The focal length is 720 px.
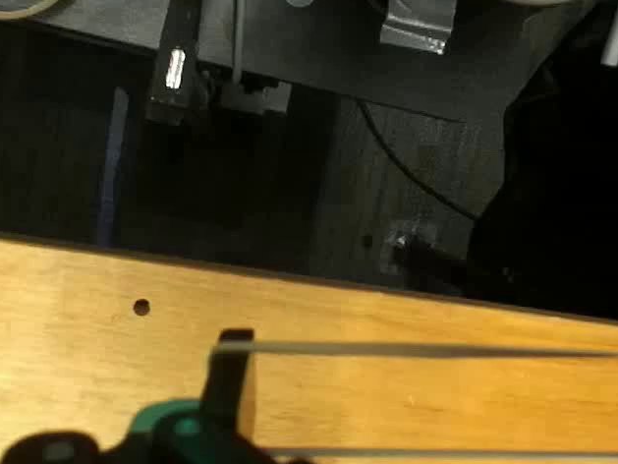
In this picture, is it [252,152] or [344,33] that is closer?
[344,33]

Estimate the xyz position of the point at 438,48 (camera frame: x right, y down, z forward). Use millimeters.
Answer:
(76, -107, 425)

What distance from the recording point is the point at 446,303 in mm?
418

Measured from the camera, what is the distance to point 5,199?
1.192 metres

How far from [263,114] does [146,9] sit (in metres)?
0.849

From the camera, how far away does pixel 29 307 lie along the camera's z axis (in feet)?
1.233

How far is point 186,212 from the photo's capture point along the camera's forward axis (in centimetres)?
125.0

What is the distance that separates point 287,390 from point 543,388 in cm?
16.2

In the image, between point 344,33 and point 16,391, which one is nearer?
point 16,391

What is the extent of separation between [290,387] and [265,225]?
2.859 ft

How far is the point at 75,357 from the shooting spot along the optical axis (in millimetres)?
385

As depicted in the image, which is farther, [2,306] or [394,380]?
[394,380]

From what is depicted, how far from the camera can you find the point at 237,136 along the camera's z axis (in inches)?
49.10

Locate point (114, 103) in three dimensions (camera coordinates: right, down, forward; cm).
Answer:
(-32.2, -21.2, 120.3)

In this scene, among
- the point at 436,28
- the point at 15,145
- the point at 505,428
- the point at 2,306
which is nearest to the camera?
the point at 2,306

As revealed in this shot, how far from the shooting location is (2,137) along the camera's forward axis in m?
1.178

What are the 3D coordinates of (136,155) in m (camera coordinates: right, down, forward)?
(-0.291, -0.128, 1.221)

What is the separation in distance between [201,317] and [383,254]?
95.4cm

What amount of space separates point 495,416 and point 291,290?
0.155 meters

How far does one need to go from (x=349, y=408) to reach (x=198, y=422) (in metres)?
0.320

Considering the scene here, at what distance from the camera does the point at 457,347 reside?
16.56 inches

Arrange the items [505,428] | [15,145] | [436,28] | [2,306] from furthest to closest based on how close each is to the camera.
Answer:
[15,145], [505,428], [436,28], [2,306]

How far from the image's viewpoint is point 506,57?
0.435 meters
